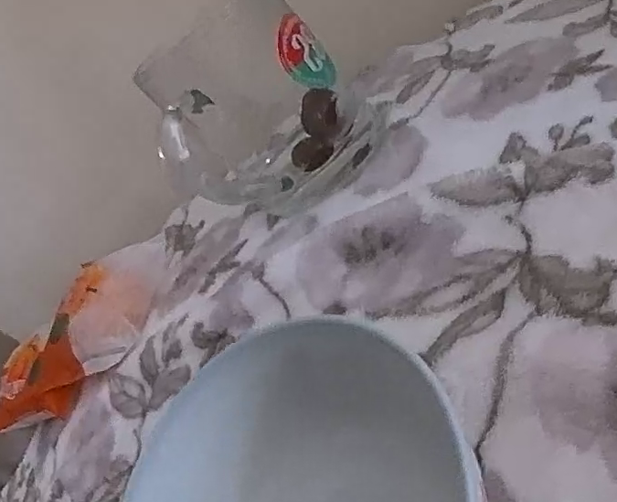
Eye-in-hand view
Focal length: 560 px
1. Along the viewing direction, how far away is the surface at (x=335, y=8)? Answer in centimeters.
39.1 centimeters
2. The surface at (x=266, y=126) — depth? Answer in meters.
0.269 meters
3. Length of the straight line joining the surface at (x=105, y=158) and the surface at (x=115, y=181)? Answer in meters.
0.023 meters
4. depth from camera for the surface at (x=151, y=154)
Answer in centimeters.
44.9 centimeters
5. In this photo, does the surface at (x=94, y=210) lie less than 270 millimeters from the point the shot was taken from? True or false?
false
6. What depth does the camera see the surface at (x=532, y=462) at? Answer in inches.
5.2 inches
